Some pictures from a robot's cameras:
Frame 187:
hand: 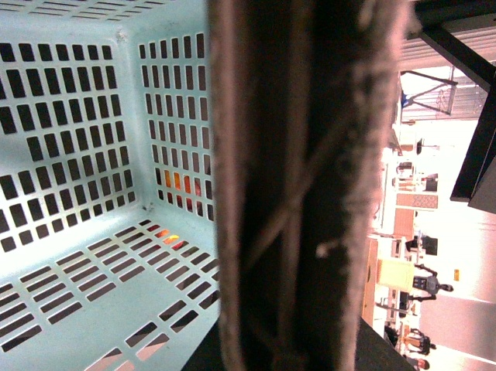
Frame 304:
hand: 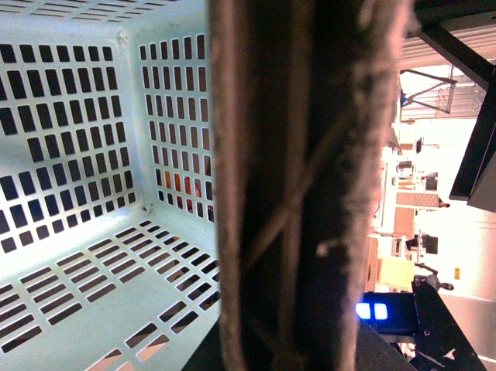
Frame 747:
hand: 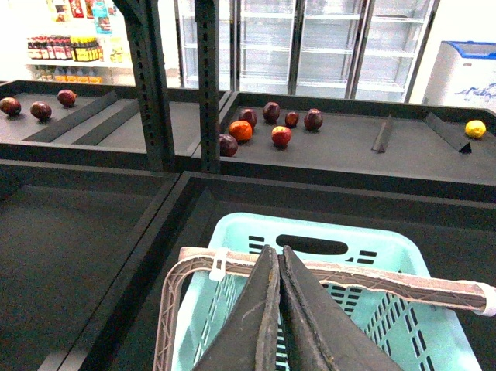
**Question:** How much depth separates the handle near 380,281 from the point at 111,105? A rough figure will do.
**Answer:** Approximately 55 inches.

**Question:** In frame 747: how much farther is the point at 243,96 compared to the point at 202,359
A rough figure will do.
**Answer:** 60 inches more distance.

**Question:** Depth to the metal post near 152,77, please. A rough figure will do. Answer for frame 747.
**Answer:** That's 29 inches.

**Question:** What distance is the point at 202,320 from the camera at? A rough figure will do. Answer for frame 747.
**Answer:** Roughly 14 inches from the viewpoint.

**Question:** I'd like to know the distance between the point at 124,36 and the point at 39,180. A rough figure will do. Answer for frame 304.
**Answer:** Somewhere around 6 inches.

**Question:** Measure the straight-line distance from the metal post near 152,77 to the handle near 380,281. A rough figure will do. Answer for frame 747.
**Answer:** Just about 27 inches.

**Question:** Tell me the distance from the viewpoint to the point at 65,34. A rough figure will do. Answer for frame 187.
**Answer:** Maybe 10 inches.

